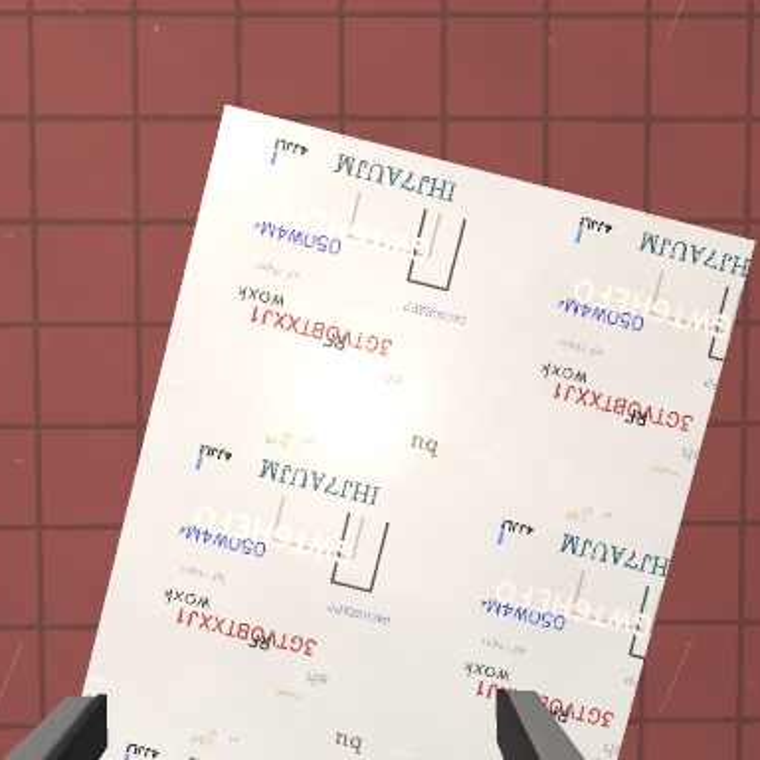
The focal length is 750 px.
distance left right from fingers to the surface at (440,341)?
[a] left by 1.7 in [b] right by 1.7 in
b

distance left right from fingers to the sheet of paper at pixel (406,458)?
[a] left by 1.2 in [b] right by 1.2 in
b

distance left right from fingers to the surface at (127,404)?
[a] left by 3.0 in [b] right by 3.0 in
a

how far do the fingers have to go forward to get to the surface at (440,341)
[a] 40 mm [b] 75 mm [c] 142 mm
c

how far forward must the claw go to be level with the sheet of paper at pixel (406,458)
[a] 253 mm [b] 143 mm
b

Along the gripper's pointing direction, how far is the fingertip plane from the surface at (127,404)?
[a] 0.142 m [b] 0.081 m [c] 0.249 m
a

